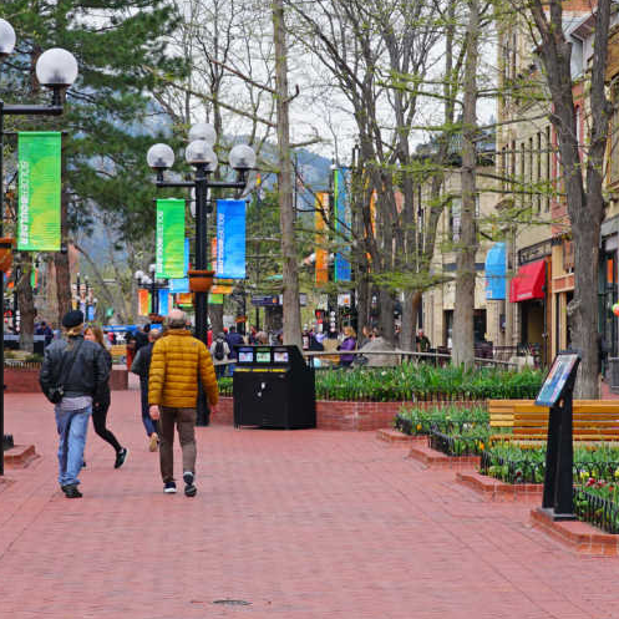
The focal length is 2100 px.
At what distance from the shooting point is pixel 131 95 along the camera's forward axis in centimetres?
5342

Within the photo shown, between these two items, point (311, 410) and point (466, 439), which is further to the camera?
point (311, 410)

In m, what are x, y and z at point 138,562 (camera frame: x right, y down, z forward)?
(-1.16, 1.71, 14.30)

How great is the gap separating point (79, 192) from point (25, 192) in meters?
29.1

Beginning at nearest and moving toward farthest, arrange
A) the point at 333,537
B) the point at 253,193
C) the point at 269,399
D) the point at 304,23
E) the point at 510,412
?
the point at 333,537 < the point at 510,412 < the point at 269,399 < the point at 304,23 < the point at 253,193

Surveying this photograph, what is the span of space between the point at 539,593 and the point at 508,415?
1015 centimetres

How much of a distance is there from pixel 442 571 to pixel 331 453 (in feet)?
40.6

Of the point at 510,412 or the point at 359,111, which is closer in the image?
the point at 510,412

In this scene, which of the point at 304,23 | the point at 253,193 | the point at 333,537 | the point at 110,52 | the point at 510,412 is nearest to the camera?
the point at 333,537

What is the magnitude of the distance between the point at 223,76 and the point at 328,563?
43616mm

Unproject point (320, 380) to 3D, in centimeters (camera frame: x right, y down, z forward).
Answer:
(18, 113, 3357)

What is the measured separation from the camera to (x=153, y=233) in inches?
2318

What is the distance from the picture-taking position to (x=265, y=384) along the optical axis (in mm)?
31380

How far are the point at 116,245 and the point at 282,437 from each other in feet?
114

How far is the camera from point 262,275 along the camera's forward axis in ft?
251

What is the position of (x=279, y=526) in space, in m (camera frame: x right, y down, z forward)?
(-0.24, 1.73, 16.87)

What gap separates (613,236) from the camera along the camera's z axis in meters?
56.6

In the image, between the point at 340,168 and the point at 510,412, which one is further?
the point at 340,168

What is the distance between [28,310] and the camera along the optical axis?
53.8m

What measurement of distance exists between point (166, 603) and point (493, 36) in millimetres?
29647

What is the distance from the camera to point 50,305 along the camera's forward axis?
79.2 meters

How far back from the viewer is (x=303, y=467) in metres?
23.7

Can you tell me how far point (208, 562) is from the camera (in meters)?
14.3
